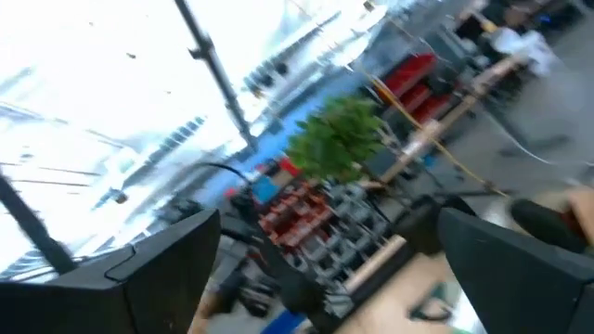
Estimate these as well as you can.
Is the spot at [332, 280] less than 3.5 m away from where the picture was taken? yes
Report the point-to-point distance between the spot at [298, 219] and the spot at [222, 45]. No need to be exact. 2.1 m
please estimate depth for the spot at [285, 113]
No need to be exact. 4.1 m
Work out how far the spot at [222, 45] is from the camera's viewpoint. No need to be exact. 3.3 m
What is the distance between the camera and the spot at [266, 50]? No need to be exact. 3.8 m
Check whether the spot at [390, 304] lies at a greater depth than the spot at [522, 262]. yes
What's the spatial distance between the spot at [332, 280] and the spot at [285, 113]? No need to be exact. 2.5 m
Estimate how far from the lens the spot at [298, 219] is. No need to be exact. 2.4 m
